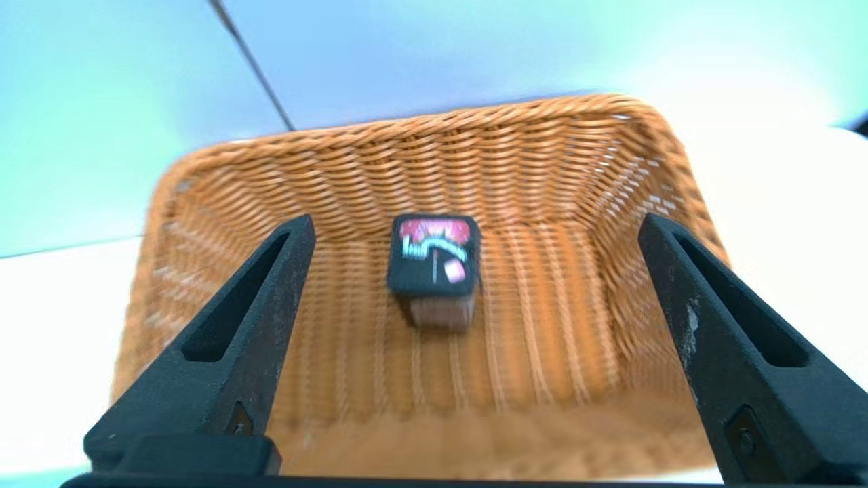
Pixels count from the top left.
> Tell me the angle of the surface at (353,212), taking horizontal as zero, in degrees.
79
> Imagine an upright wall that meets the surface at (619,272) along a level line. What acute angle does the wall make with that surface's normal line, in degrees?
66
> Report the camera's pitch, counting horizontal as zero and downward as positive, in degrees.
64
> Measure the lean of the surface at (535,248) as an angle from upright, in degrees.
89
